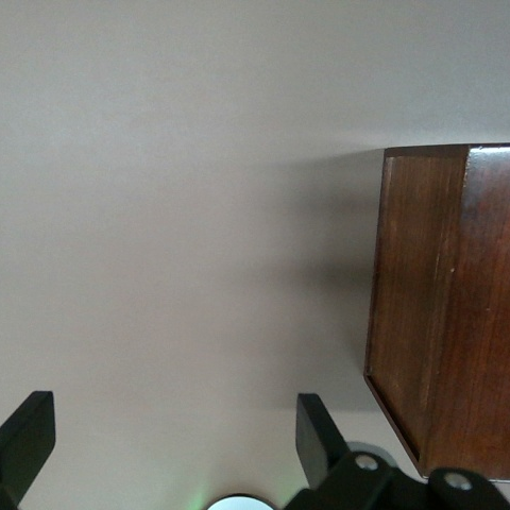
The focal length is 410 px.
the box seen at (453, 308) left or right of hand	right
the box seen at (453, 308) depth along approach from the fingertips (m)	0.23
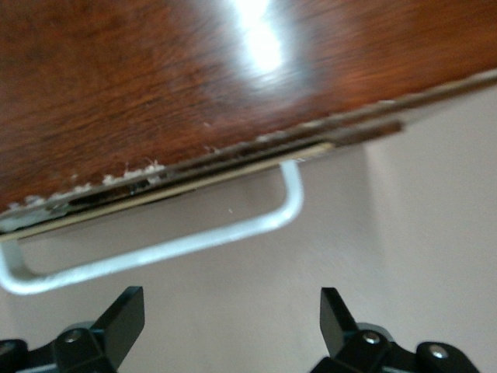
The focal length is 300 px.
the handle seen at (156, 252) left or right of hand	left
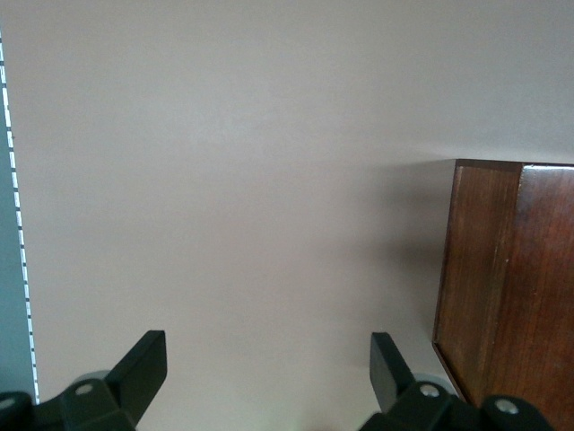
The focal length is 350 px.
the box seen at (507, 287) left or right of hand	right
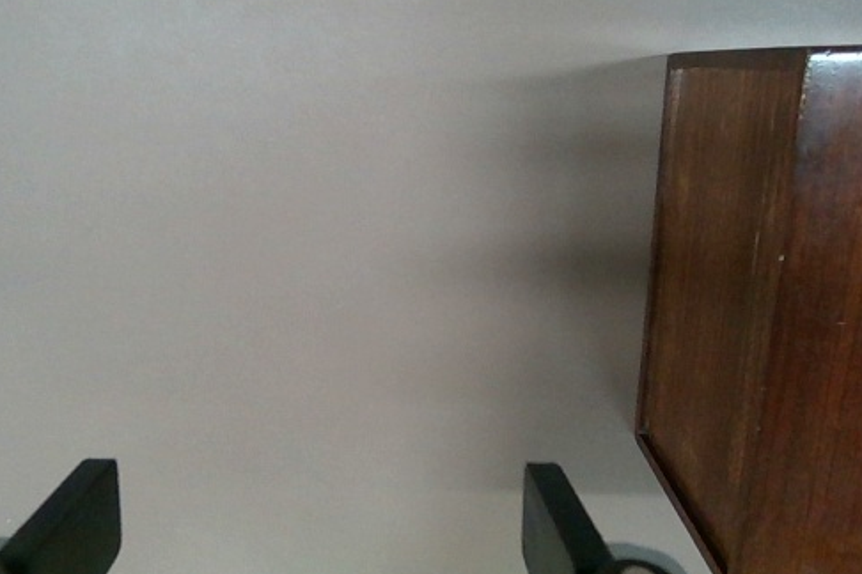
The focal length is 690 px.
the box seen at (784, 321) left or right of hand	right
